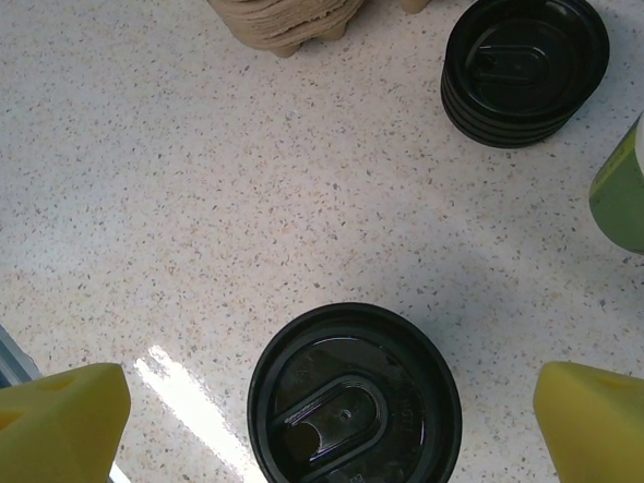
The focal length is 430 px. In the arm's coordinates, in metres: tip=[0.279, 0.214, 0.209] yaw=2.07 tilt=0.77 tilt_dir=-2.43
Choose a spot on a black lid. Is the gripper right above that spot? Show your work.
Black lid: pixel (355, 401)
Going straight down, the gripper lands at: (369, 370)
Gap right in the image ~ -0.007 m
Gap up in the image ~ -0.012 m
Image right, in the arm's axes = (cos(yaw), sin(yaw)) = (cos(2.07), sin(2.07)) = (-0.479, 0.878)
Image up, in the arm's axes = (-sin(yaw), cos(yaw)) = (-0.878, -0.479)
Move = gap right * image right + gap up * image up = -0.007 * (-0.479, 0.878) + (-0.012) * (-0.878, -0.479) = (0.014, 0.000) m
Goal = tip + move = (0.279, 0.214) + (0.014, 0.000) = (0.293, 0.214) m
Length of the move = sqrt(0.014**2 + 0.000**2) = 0.014 m
Lined up (within 0.02 m)? 0.014 < 0.02, so yes
